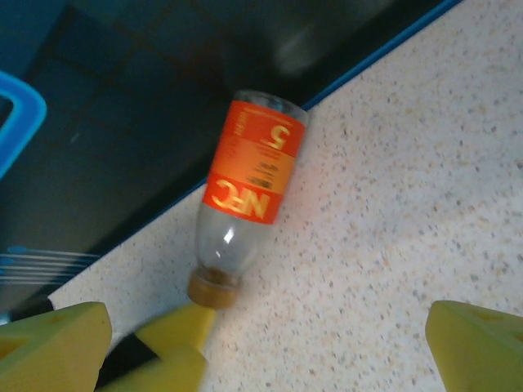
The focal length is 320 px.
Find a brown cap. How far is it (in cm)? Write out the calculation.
Position in the image: (211, 289)
Opposite edges: (189, 283), (237, 293)
Span in pixels = sqrt((237 - 189)^2 + (293 - 283)^2) = 49 px
Actual span: about 3.7 cm
Depth = focal length * actual span / span in pixels = 320 * 3.7 / 49 = 24.2 cm
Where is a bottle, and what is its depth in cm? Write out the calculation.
Position in the image: (264, 128)
Opposite edges: (206, 306), (274, 96)
Span in pixels = sqrt((274 - 206)^2 + (306 - 96)^2) = 221 px
Actual span: about 16.0 cm
Depth = focal length * actual span / span in pixels = 320 * 16.0 / 221 = 23.2 cm
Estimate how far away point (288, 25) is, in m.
0.206
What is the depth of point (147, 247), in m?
0.355
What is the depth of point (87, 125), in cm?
23.4
